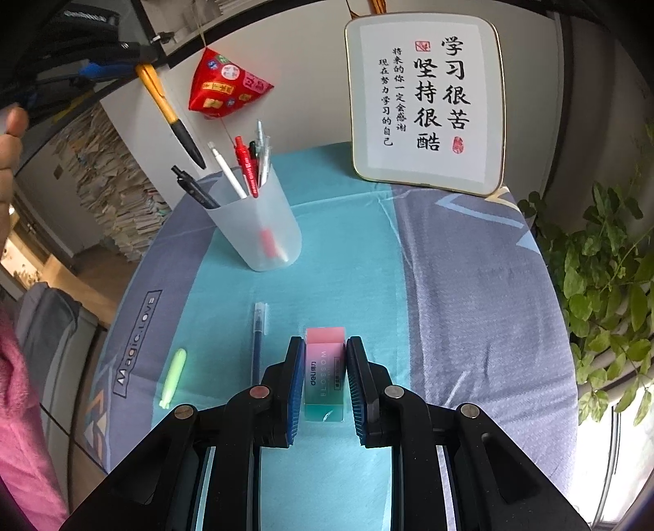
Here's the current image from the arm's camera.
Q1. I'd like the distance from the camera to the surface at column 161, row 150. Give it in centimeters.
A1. 58.6

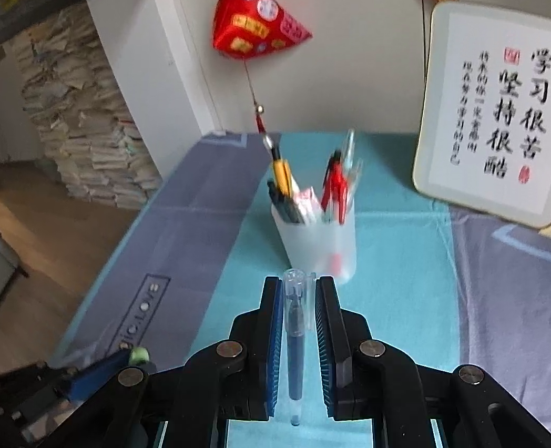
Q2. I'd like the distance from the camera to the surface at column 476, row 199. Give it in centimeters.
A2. 32.6

